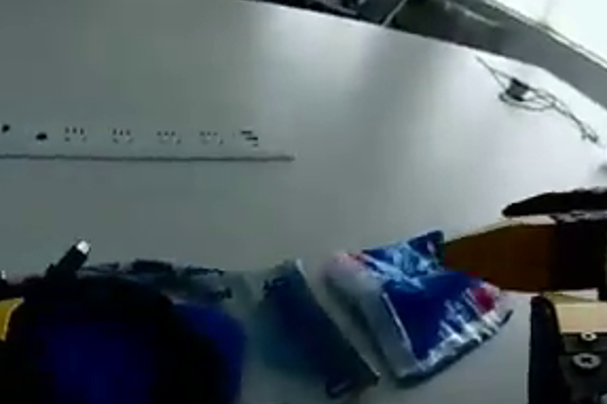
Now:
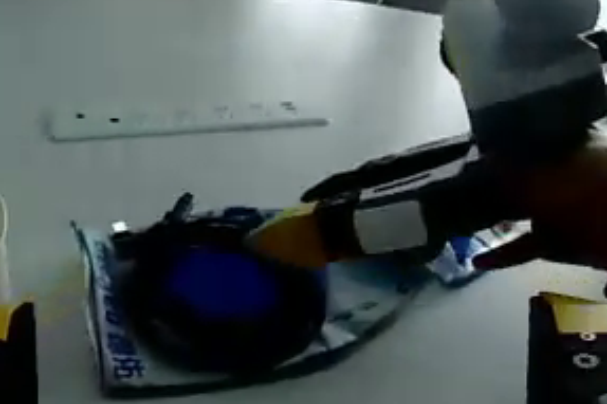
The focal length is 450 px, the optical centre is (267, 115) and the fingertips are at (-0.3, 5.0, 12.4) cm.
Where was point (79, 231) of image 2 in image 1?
out of view
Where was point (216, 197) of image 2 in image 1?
[129, 246]
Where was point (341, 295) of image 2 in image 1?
[252, 390]
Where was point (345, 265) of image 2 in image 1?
[266, 349]
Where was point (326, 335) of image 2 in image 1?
out of view
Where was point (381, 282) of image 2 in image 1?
[306, 378]
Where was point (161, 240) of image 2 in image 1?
[41, 297]
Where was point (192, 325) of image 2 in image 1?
out of view
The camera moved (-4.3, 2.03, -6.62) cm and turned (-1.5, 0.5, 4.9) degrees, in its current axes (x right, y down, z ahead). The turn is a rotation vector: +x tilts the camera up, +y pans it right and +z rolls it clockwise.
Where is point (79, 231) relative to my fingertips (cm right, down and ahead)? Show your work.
Match in image 1: out of view, so can't triangulate
Depth ≈ 23.7 cm
Right of the camera ≈ -10.9 cm
Down from the camera ≈ 6.7 cm
From the fingertips = (right, down, depth) - fingertips = (-10.9, 6.7, 23.7) - (-0.3, 5.0, 12.4) = (-10.6, 1.7, 11.3) cm
Is that point where the fingertips would close? no
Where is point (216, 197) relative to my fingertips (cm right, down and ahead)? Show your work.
Match in image 1: (129, 246)
Lens distortion: too large to triangulate
Depth ≈ 33.9 cm
Right of the camera = (x - centre x) · depth / focal length = (216 - 267) · 33.9 / 450 = -3.8 cm
Down from the camera = (y - centre y) · depth / focal length = (197 - 115) · 33.9 / 450 = 6.2 cm
From the fingertips = (right, down, depth) - fingertips = (-3.8, 6.2, 33.9) - (-0.3, 5.0, 12.4) = (-3.5, 1.2, 21.5) cm
Is that point where the fingertips would close? no
